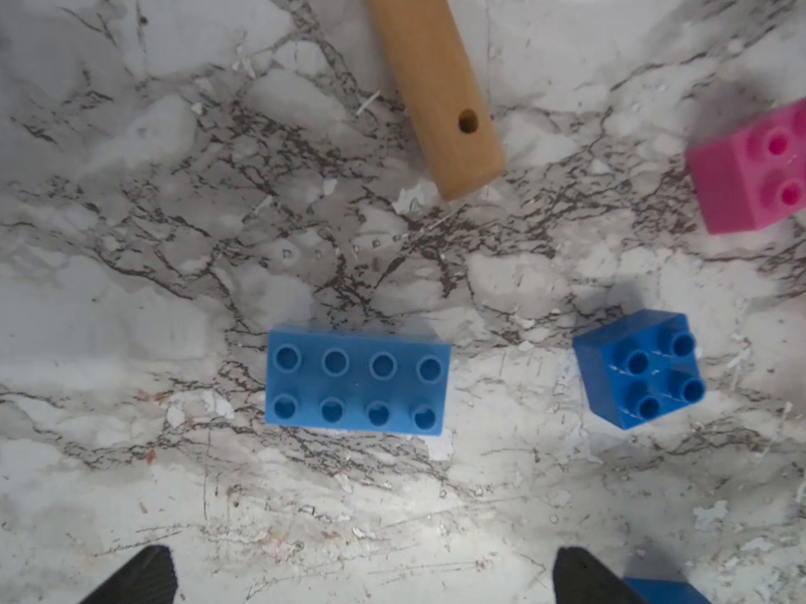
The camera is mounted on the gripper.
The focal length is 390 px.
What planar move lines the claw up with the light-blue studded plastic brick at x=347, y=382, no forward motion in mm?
Pointing the fingers straight at the light-blue studded plastic brick at x=347, y=382 calls for a shift of 4mm to the left and 13mm up.
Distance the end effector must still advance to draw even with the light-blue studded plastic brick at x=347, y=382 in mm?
Projected onto the approach axis, the distance from the fingertips to the light-blue studded plastic brick at x=347, y=382 comes to 56mm.
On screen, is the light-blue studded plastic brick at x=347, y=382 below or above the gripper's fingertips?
In the picture, the light-blue studded plastic brick at x=347, y=382 is above the gripper's fingertips.
